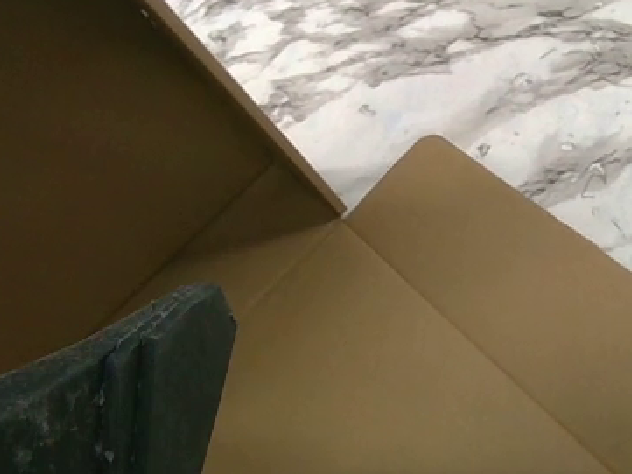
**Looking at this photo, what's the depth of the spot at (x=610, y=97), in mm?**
334 mm.

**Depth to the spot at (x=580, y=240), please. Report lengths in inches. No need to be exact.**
12 in.

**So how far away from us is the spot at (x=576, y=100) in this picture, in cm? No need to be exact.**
34 cm.

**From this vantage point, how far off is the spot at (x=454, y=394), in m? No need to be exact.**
0.29 m.

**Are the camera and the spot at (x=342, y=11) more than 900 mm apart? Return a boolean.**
False

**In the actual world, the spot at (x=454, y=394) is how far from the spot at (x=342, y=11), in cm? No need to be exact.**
27 cm.

